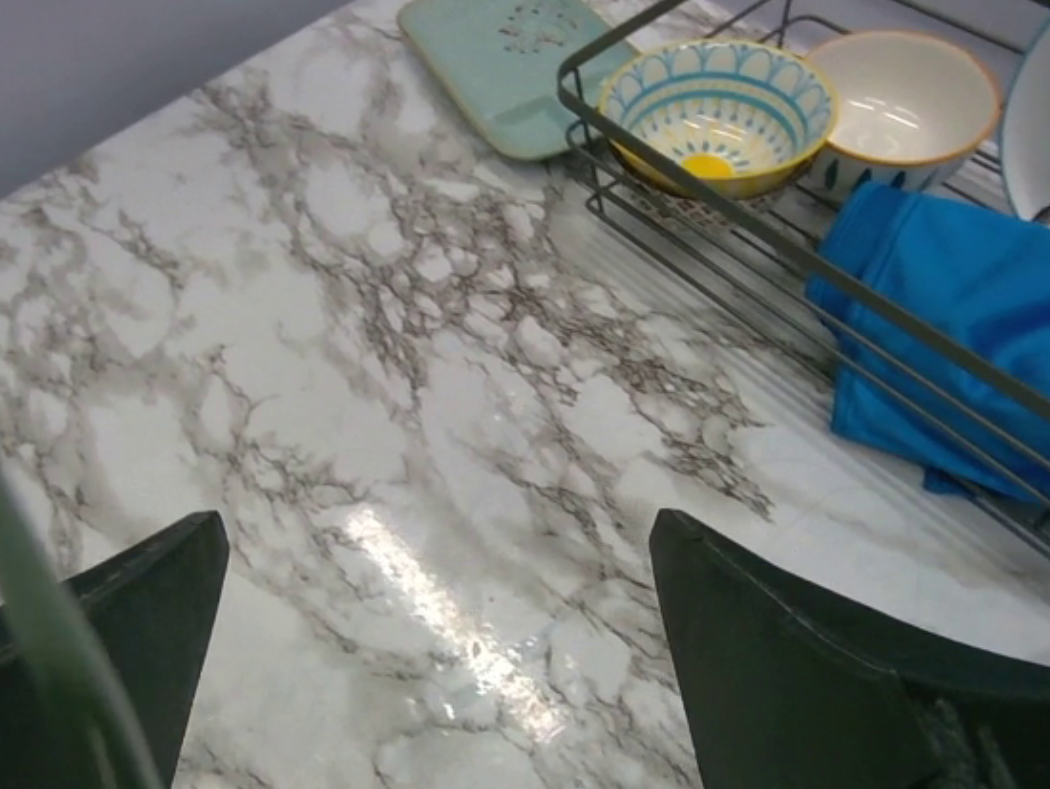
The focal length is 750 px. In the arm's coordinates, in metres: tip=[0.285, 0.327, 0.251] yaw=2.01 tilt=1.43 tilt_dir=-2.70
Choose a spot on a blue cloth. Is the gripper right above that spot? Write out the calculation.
Blue cloth: at (980, 274)
Where the gripper would land: (488, 742)
Error right in the picture ≈ 0.233 m
Error up in the picture ≈ 0.173 m
Picture right, in the arm's axes = (cos(yaw), sin(yaw)) = (cos(2.01), sin(2.01)) = (-0.425, 0.905)
Picture up, in the arm's axes = (-sin(yaw), cos(yaw)) = (-0.905, -0.425)
Move = error right × picture right + error up × picture up = 0.233 × (-0.425, 0.905) + 0.173 × (-0.905, -0.425) = (-0.256, 0.137) m
Target = tip + move = (0.285, 0.327) + (-0.256, 0.137) = (0.029, 0.464) m
Distance to move = √((-0.256)² + 0.137²) = 0.290 m
Lined up (within 0.02 m)? 0.290 ≥ 0.02, so no
